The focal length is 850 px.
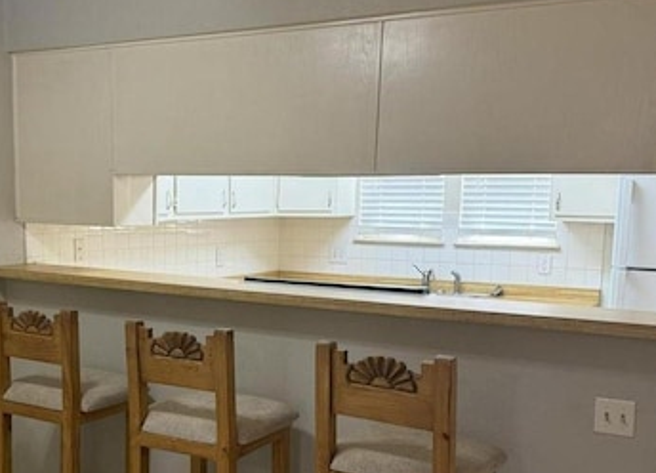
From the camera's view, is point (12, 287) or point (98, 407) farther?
point (12, 287)

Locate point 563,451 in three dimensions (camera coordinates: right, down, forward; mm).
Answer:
(734, 676, 2724)

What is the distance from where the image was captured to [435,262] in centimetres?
544

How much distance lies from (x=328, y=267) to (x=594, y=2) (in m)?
3.24

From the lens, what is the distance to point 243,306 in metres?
3.21

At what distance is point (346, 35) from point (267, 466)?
1.62 m

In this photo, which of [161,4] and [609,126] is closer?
[609,126]

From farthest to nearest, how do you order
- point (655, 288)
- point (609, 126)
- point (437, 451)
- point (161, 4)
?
1. point (655, 288)
2. point (161, 4)
3. point (609, 126)
4. point (437, 451)

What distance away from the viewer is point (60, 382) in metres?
3.12

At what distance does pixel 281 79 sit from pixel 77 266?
1.48m

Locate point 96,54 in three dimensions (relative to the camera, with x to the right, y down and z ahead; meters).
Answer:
(-0.99, -0.78, 3.60)

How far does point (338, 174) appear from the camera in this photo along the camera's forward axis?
124 inches

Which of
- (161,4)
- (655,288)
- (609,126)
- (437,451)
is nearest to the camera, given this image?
(437,451)

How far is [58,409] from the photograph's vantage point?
9.93 ft

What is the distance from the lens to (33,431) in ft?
12.3

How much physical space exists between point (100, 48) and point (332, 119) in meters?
1.15

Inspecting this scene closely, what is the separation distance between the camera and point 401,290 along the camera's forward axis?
5025 mm

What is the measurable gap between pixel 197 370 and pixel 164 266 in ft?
6.64

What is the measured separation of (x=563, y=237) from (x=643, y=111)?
249cm

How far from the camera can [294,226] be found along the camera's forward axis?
230 inches

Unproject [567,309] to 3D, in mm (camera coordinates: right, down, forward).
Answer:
(755, 237, 2796)

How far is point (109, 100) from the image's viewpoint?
11.8 feet

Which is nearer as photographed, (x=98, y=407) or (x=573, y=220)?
(x=98, y=407)
